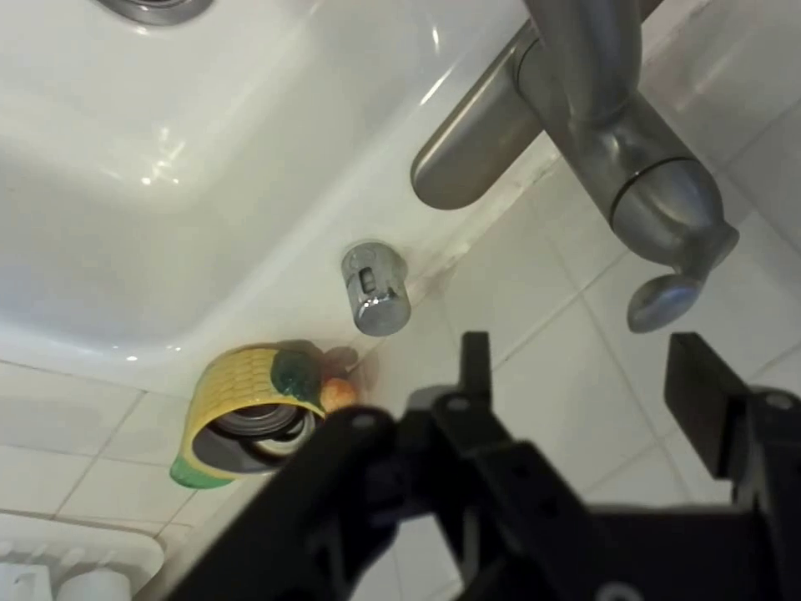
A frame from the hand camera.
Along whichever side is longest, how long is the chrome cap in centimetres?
7.6 centimetres

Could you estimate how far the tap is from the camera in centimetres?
29.6 centimetres

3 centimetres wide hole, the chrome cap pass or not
no

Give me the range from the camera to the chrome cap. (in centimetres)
44.0 centimetres

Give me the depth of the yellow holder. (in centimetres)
46.9 centimetres

